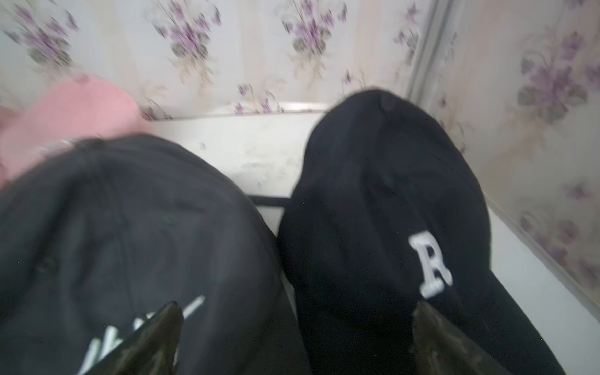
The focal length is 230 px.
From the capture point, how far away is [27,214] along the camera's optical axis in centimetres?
11.1

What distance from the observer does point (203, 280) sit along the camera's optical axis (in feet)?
0.440

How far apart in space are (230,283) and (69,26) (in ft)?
1.686

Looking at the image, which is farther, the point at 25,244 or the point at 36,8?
the point at 36,8

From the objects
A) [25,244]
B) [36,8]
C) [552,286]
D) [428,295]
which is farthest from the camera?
[36,8]

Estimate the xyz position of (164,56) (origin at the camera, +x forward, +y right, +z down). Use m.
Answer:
(0.411, -0.251, -0.225)

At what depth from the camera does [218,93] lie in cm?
46.0

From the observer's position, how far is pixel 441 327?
82mm

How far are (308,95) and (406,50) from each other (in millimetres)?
204

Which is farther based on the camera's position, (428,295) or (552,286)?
(552,286)

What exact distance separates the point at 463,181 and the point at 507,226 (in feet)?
0.399

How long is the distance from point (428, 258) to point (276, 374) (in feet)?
0.378

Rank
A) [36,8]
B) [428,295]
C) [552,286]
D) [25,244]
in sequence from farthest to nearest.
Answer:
[36,8] → [552,286] → [428,295] → [25,244]

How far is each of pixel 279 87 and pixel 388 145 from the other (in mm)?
362

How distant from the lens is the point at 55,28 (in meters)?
0.365

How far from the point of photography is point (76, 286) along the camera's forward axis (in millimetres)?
118

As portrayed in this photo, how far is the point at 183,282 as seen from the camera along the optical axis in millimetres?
133

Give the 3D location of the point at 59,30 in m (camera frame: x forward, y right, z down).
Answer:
(0.368, -0.405, -0.246)

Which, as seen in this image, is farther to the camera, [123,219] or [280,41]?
[280,41]

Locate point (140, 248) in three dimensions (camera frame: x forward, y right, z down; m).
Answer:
(0.131, -0.093, 0.033)

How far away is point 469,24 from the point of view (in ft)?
1.213

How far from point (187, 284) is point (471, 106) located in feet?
1.503

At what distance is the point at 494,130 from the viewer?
0.347 meters
